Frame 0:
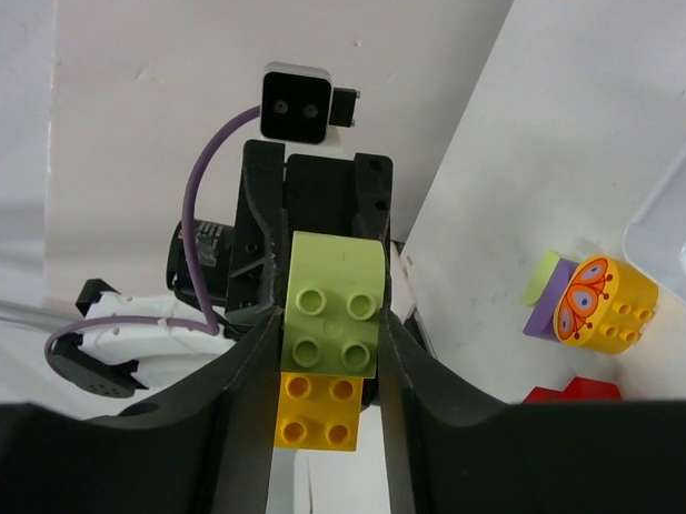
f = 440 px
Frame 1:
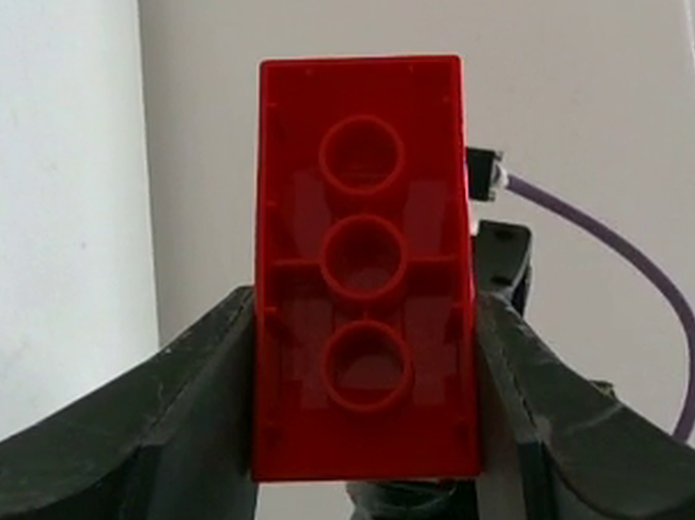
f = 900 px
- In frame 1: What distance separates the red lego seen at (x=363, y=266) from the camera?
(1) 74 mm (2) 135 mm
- (2) 135 mm
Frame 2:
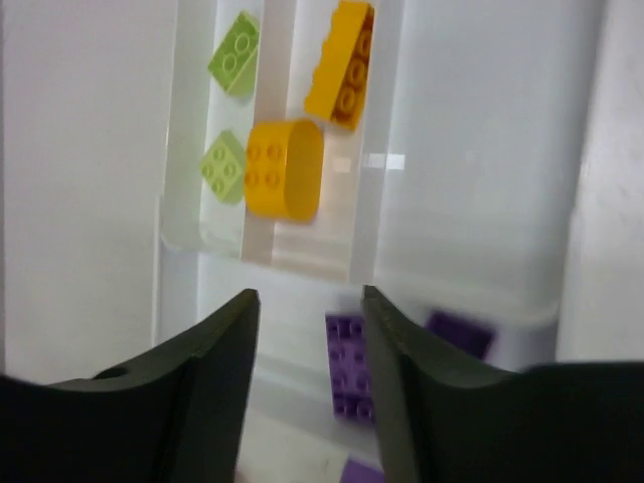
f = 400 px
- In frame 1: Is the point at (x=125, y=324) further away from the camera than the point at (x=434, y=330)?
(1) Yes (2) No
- (1) Yes
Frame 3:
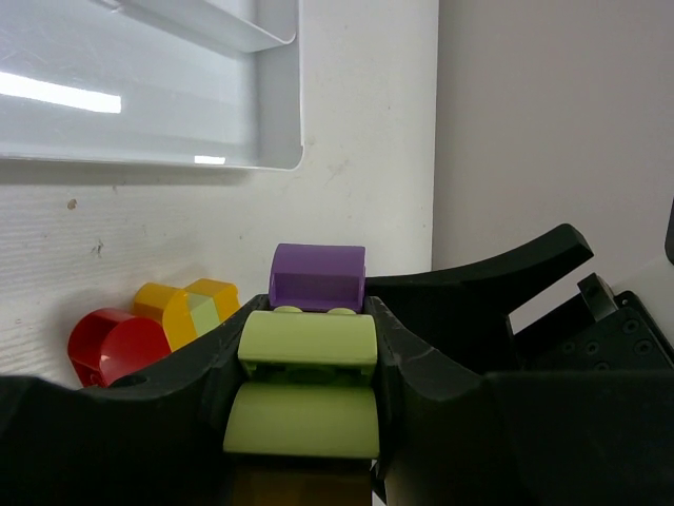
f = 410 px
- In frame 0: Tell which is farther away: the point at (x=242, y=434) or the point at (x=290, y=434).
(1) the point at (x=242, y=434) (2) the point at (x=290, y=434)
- (2) the point at (x=290, y=434)
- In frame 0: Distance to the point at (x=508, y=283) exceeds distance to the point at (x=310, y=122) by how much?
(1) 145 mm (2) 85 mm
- (1) 145 mm
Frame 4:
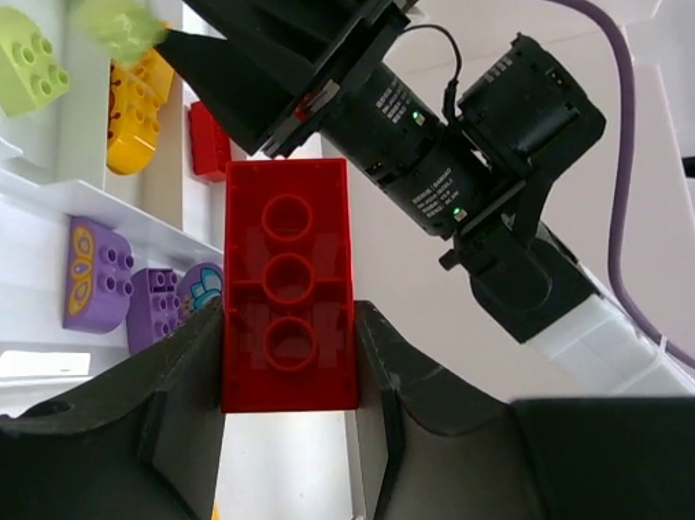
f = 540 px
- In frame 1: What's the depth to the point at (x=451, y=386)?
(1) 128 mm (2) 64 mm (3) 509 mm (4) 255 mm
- (1) 128 mm
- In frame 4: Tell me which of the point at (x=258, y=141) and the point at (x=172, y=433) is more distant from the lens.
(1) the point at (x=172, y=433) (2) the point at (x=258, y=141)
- (2) the point at (x=258, y=141)
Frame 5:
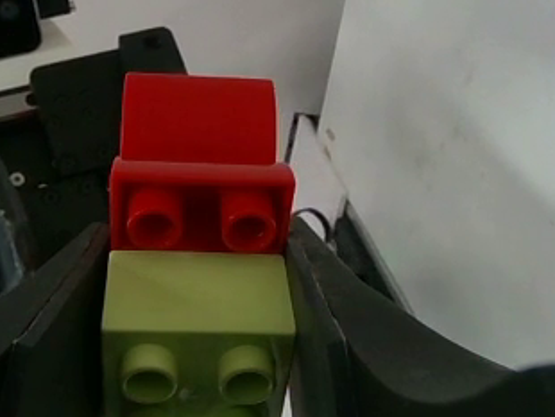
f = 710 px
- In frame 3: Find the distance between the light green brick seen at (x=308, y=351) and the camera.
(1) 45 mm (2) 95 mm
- (2) 95 mm
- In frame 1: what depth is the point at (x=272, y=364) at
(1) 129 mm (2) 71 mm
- (1) 129 mm
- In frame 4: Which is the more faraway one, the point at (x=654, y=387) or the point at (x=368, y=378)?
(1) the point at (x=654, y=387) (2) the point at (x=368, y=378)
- (1) the point at (x=654, y=387)
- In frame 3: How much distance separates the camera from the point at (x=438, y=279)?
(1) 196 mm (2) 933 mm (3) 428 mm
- (1) 196 mm
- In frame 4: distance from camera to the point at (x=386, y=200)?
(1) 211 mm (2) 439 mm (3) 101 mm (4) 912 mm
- (4) 912 mm
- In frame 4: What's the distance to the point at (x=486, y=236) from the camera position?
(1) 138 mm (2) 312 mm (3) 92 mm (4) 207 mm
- (2) 312 mm
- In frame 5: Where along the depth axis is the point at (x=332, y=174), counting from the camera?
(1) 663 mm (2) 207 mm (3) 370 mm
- (1) 663 mm
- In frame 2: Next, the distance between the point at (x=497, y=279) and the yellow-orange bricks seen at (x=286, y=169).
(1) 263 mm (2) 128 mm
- (2) 128 mm
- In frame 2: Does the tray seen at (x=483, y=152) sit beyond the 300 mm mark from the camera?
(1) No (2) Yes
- (1) No
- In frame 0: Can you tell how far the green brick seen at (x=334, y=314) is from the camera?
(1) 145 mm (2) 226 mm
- (1) 145 mm
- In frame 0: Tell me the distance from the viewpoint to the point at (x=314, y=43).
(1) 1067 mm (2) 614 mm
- (2) 614 mm
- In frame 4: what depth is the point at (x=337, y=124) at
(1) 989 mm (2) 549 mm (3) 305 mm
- (3) 305 mm
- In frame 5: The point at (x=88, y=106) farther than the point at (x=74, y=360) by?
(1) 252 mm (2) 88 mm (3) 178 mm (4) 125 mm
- (3) 178 mm
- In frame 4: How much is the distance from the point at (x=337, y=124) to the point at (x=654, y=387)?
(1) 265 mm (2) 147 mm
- (1) 265 mm
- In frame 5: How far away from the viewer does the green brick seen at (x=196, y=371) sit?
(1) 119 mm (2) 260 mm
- (1) 119 mm
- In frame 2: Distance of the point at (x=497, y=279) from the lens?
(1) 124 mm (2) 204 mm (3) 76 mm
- (2) 204 mm
